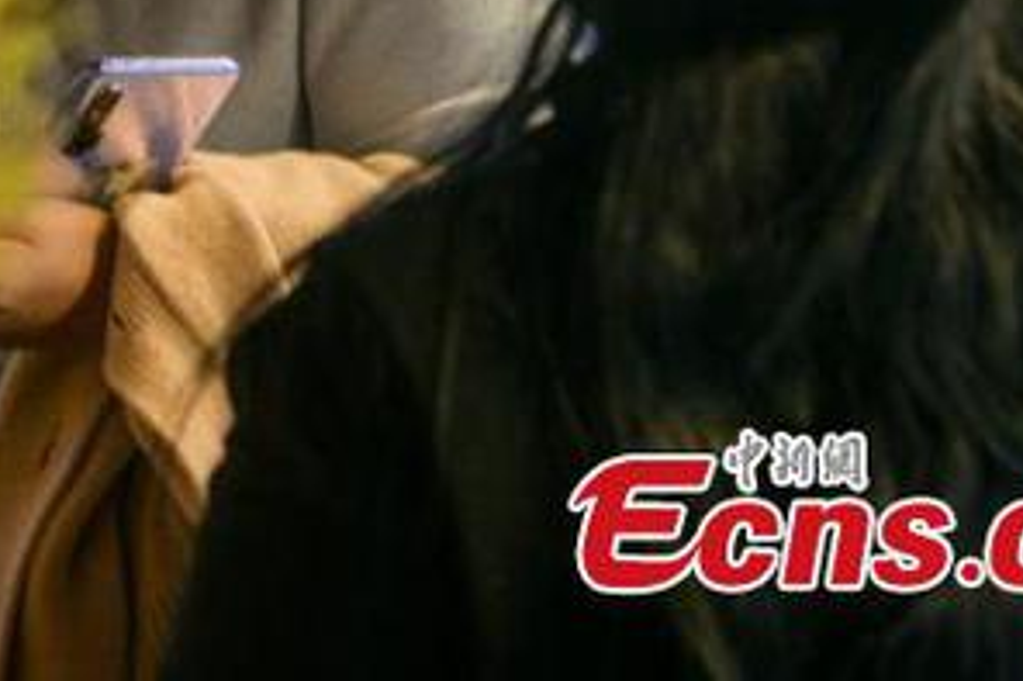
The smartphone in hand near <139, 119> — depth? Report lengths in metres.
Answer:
That's 2.308 metres.
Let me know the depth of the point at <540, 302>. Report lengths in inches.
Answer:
I'd estimate 80.6 inches.
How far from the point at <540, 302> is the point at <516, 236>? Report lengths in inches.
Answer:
Just about 0.9 inches.
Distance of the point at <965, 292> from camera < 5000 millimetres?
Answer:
Yes
